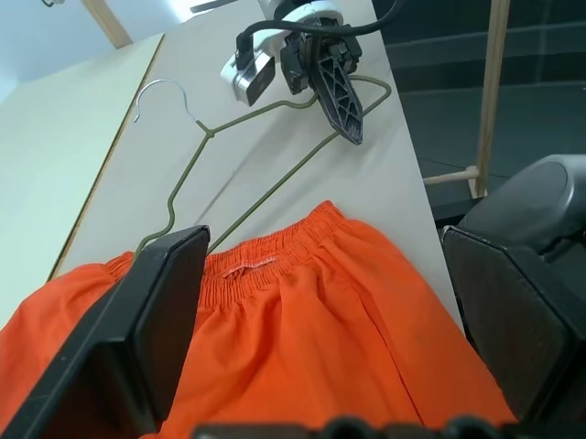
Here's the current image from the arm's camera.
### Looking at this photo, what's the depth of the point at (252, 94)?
34.1 centimeters

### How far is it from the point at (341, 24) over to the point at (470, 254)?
31.7 centimeters

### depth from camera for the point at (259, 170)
37.9 centimeters

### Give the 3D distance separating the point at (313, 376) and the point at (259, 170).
21.9 centimeters

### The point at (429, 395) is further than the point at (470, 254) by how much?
10.5 centimeters

